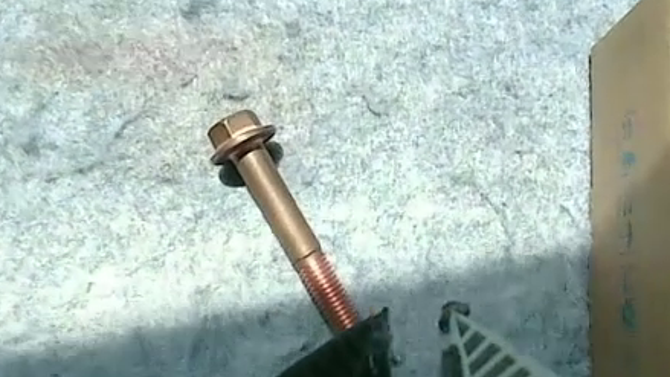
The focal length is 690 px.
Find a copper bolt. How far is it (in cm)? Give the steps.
Pixel: (278, 215)
Endpoints: (230, 116), (317, 310)
Span in the image = sqrt((317 - 230)^2 + (310 - 116)^2) = 213 px
True span ≈ 6.0 cm
Distance = focal length * true span / span in the image = 690 * 6.0 / 213 = 19.4 cm
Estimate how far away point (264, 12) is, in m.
0.22
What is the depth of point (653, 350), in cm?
18.0
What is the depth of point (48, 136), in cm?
19.8
